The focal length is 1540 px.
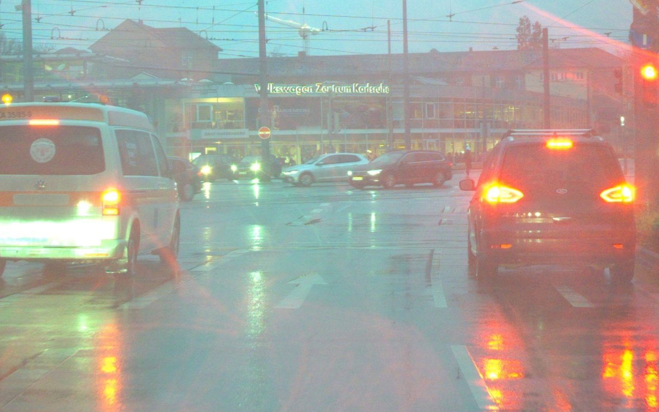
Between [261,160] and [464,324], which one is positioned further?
[261,160]

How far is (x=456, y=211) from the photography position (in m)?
17.5

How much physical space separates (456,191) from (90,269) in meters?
4.28

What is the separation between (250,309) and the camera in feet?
58.4

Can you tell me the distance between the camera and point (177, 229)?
20.6 meters

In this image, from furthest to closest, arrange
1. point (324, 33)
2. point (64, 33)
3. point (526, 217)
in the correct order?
point (324, 33) → point (64, 33) → point (526, 217)

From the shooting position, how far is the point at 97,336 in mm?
17625

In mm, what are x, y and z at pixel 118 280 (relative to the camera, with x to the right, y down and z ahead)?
(-2435, 850, 17727)

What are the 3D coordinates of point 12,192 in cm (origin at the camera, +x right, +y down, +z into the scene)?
(-365, -15, 1769)

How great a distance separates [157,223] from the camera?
63.1ft

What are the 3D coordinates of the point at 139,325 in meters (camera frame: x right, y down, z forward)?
(-2.17, 1.37, 17.64)

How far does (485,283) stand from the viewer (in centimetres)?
1747

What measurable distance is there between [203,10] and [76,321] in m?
12.0

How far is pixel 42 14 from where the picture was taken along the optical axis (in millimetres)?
35516

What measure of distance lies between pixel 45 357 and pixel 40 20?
756 inches

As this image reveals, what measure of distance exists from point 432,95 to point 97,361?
16.0ft

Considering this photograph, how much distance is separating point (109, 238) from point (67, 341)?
1258 millimetres

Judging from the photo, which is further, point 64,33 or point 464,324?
point 64,33

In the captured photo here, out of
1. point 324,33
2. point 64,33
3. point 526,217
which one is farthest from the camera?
point 324,33

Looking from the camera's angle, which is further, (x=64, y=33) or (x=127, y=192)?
(x=64, y=33)

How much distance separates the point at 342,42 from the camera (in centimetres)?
7629

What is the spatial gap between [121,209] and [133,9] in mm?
11518

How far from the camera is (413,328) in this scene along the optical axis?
57.0 feet
